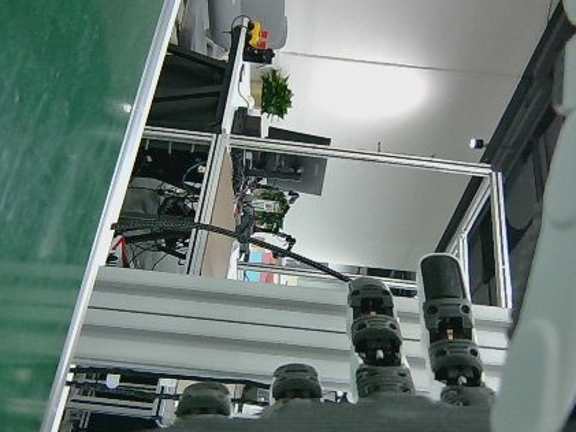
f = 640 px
From the camera's point of view, is pixel x=557, y=252 more than 9in away? (yes/no) no
From the camera's point of view, is pixel x=542, y=224 more than 2.2in away? (yes/no) yes
From the camera's point of view, is pixel x=460, y=417 more than 9in away? (yes/no) no
From the camera's point of view, is pixel x=4, y=178 more than 3.9in away? (yes/no) yes
From the camera's point of view, is pixel x=162, y=15 more than 20in away? (yes/no) no
From the camera's point of view, is pixel x=245, y=350 more than 30in away? (yes/no) no
